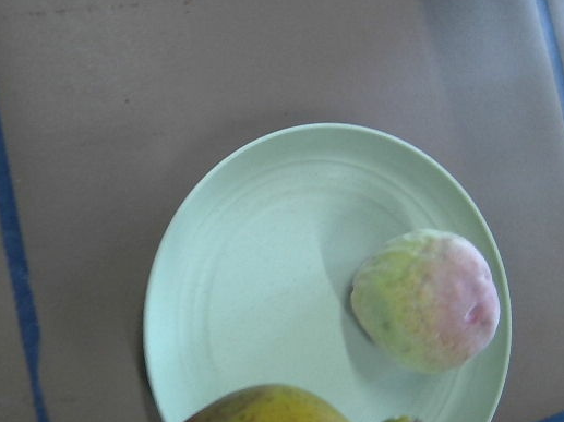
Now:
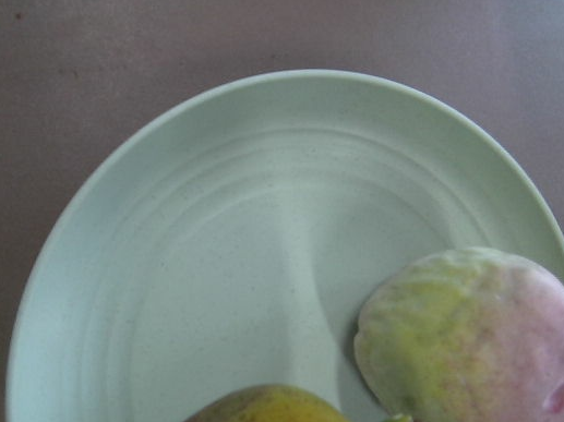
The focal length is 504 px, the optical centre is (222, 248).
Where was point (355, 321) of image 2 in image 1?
[350, 283]
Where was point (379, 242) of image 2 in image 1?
[363, 232]
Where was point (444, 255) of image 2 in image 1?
[404, 235]
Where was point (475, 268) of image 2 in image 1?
[420, 240]
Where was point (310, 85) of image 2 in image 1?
[312, 134]
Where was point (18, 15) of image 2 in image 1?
[126, 100]
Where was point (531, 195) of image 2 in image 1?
[462, 195]
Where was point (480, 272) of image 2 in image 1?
[423, 242]
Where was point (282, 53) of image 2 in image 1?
[291, 112]
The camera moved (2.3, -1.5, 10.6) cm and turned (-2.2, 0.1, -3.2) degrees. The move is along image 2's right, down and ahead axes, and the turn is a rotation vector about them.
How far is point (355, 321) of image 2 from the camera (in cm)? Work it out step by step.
Match in image 1: (350, 283)
Lens distortion: small
Without the rotation = (350, 283) rotated by (2.2, -0.1, 3.2) degrees = (347, 271)
Shift in y = 271 - 321 = -50 px
Pixels from centre = 271 - 248 = 23 px
Depth = (focal length × move down - pixels from centre × move ahead) / shift = (504 × (-1.5) - 23 × 10.6) / (-50) = (-756 - 243.8) / (-50) = -999.8 / (-50) = 20.0 cm
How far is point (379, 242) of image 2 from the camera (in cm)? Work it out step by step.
Match in image 1: (363, 232)
Lens distortion: small
Without the rotation = (363, 232) rotated by (2.2, -0.1, 3.2) degrees = (363, 221)
Shift in y = 221 - 242 = -21 px
Pixels from centre = 221 - 248 = -27 px
Depth = (focal length × move down - pixels from centre × move ahead) / shift = (504 × (-1.5) - (-27) × 10.6) / (-21) = (-756 - (-286.2)) / (-21) = -469.8 / (-21) = 22.4 cm
